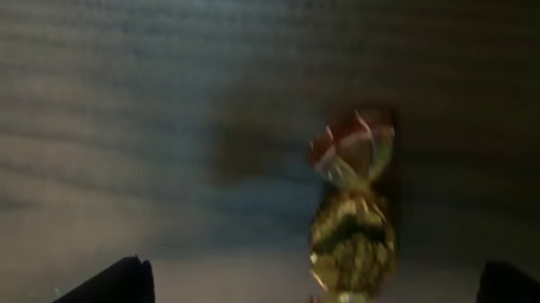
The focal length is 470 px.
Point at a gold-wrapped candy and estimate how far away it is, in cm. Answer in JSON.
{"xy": [351, 150], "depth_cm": 10.5}
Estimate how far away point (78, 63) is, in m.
0.11
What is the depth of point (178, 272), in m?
0.13
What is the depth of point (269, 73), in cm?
10.6
